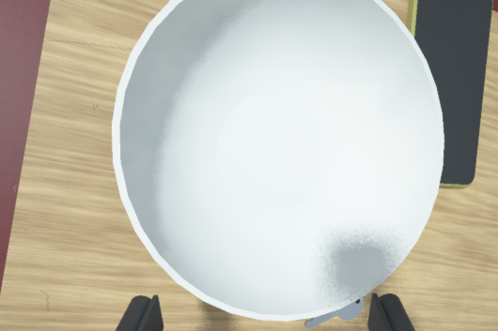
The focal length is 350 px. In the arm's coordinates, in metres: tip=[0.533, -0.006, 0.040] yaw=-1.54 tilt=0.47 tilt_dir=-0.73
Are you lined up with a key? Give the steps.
Key: at (342, 314)
Where the gripper would land: (236, 274)
Error right in the picture ≈ 0.081 m
Error up in the picture ≈ -0.045 m
Picture right, in the arm's axes = (cos(yaw), sin(yaw)) = (cos(-1.54), sin(-1.54)) = (0.031, -1.000)
Picture up, in the arm's axes = (-sin(yaw), cos(yaw)) = (1.000, 0.031)
Move = error right × picture right + error up × picture up = 0.081 × (0.031, -1.000) + (-0.045) × (1.000, 0.031) = (-0.042, -0.082) m
Goal = tip + move = (0.533, -0.006) + (-0.042, -0.082) = (0.491, -0.088) m
Length of the move = √((-0.042)² + (-0.082)²) = 0.092 m
Lined up (within 0.02 m)? 0.092 ≥ 0.02, so no
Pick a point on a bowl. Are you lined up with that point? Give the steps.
Bowl: at (277, 142)
Where the gripper would land: (236, 274)
Error right in the picture ≈ 0.033 m
Error up in the picture ≈ 0.073 m
Picture right, in the arm's axes = (cos(yaw), sin(yaw)) = (cos(-1.54), sin(-1.54)) = (0.031, -1.000)
Picture up, in the arm's axes = (-sin(yaw), cos(yaw)) = (1.000, 0.031)
Move = error right × picture right + error up × picture up = 0.033 × (0.031, -1.000) + 0.073 × (1.000, 0.031) = (0.074, -0.031) m
Goal = tip + move = (0.533, -0.006) + (0.074, -0.031) = (0.607, -0.037) m
Length of the move = √(0.074² + (-0.031)²) = 0.080 m
Lined up (within 0.02 m)? 0.080 ≥ 0.02, so no
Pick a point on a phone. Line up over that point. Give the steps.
Phone: at (454, 62)
Where the gripper would land: (236, 274)
Error right in the picture ≈ 0.166 m
Error up in the picture ≈ 0.131 m
Picture right, in the arm's axes = (cos(yaw), sin(yaw)) = (cos(-1.54), sin(-1.54)) = (0.031, -1.000)
Picture up, in the arm's axes = (-sin(yaw), cos(yaw)) = (1.000, 0.031)
Move = error right × picture right + error up × picture up = 0.166 × (0.031, -1.000) + 0.131 × (1.000, 0.031) = (0.136, -0.162) m
Goal = tip + move = (0.533, -0.006) + (0.136, -0.162) = (0.669, -0.168) m
Length of the move = √(0.136² + (-0.162)²) = 0.212 m
Lined up already (within 0.02 m)? 0.212 ≥ 0.02, so no
